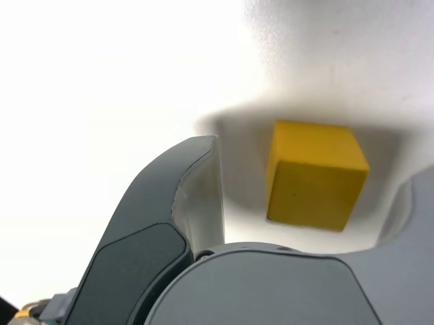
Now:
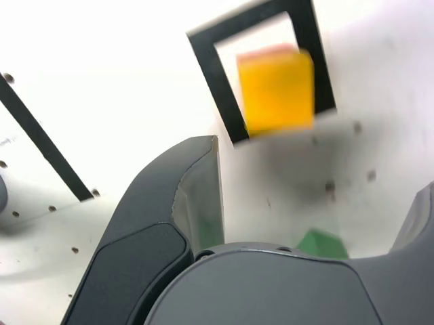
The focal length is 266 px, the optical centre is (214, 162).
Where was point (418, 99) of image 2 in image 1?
out of view
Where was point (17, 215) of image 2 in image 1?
out of view
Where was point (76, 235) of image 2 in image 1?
out of view
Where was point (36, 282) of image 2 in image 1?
out of view
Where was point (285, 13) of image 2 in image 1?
out of view
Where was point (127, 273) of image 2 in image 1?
on the gripper
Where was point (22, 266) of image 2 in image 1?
out of view
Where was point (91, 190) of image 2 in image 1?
out of view
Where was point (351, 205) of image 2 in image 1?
out of view
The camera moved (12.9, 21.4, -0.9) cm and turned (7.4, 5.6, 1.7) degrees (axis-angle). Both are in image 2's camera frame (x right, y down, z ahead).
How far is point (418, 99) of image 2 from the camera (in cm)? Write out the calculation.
Same point in image 1: out of view, so can't triangulate
Estimated depth ~ 22.3 cm
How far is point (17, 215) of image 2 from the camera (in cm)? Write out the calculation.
Same point in image 1: out of view, so can't triangulate
Estimated depth ~ 32.0 cm
